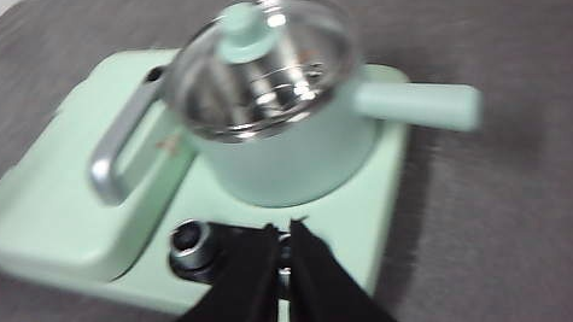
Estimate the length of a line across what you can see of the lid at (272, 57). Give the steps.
Actual size ≈ 15.1 cm
Edge pixels: (193, 131), (330, 4)
Size in the image = √((330 - 193)² + (131 - 4)²) = 187 px
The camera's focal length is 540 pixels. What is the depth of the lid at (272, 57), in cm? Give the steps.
Depth = focal length × actual size / size in the image = 540 × 15.1 / 187 = 43.6 cm
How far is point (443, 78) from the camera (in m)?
0.550
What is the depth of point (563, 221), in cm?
40.5
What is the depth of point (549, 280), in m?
0.378
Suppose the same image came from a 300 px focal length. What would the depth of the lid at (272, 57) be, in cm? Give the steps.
Depth = focal length × actual size / size in the image = 300 × 15.1 / 187 = 24.2 cm
